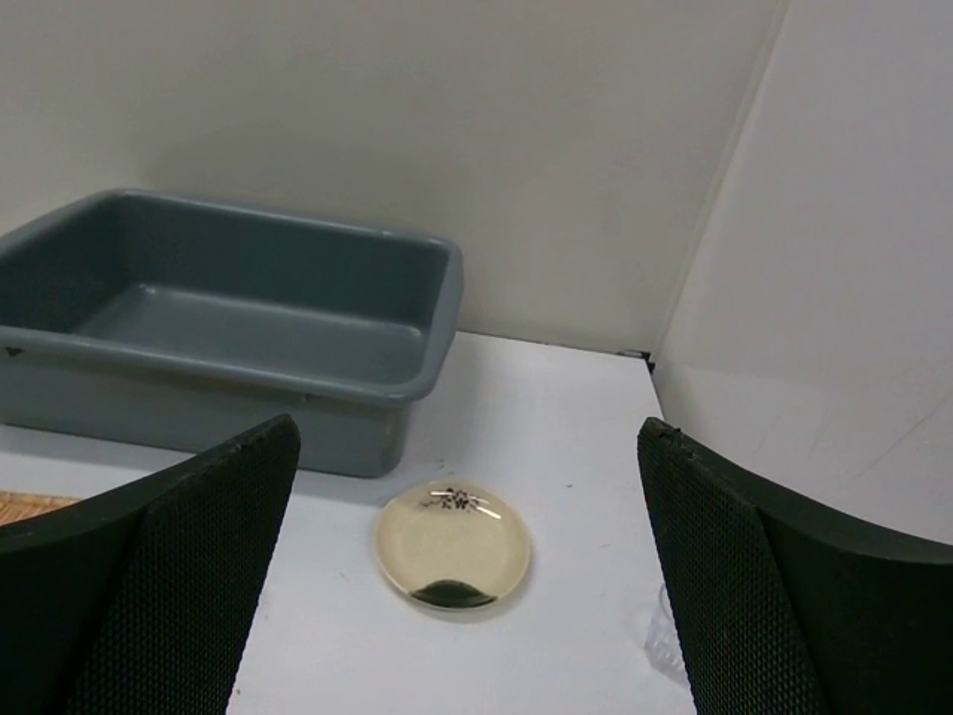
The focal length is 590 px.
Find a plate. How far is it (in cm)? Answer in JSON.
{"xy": [451, 544], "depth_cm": 57.0}
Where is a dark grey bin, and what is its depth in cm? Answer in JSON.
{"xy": [167, 321], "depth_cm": 80.5}
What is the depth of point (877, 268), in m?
0.461
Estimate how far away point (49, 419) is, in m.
0.596
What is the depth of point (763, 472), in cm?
58.2
